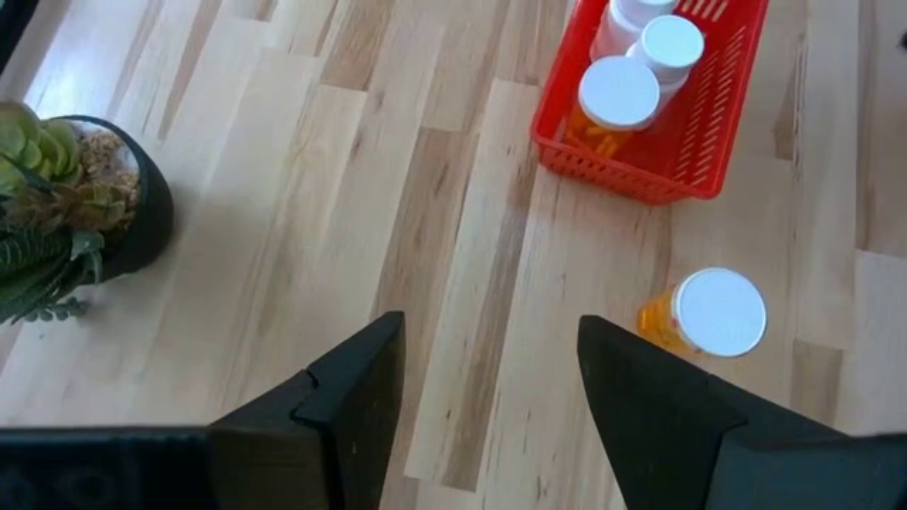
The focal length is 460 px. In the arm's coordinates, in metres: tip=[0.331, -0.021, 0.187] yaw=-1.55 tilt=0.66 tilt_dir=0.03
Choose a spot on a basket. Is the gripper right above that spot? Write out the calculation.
Basket: pixel (675, 143)
Where the gripper would land: (476, 382)
Error right in the picture ≈ 0.141 m
Error up in the picture ≈ 0.160 m
Picture right, in the arm's axes = (cos(yaw), sin(yaw)) = (cos(-1.55), sin(-1.55)) = (0.021, -1.000)
Picture up, in the arm's axes = (-sin(yaw), cos(yaw)) = (1.000, 0.021)
Move = error right × picture right + error up × picture up = 0.141 × (0.021, -1.000) + 0.160 × (1.000, 0.021) = (0.163, -0.138) m
Goal = tip + move = (0.331, -0.021) + (0.163, -0.138) = (0.494, -0.159) m
Length of the move = √(0.163² + (-0.138)²) = 0.214 m
Lined up (within 0.02 m)? 0.214 ≥ 0.02, so no
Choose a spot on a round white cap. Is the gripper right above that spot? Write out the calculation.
Round white cap: pixel (716, 305)
Where the gripper would land: (476, 382)
Error right in the picture ≈ 0.120 m
Error up in the picture ≈ 0.034 m
Picture right, in the arm's axes = (cos(yaw), sin(yaw)) = (cos(-1.55), sin(-1.55)) = (0.021, -1.000)
Picture up, in the arm's axes = (-sin(yaw), cos(yaw)) = (1.000, 0.021)
Move = error right × picture right + error up × picture up = 0.120 × (0.021, -1.000) + 0.034 × (1.000, 0.021) = (0.037, -0.119) m
Goal = tip + move = (0.331, -0.021) + (0.037, -0.119) = (0.368, -0.140) m
Length of the move = √(0.037² + (-0.119)²) = 0.125 m
Lined up (within 0.02 m)? 0.125 ≥ 0.02, so no
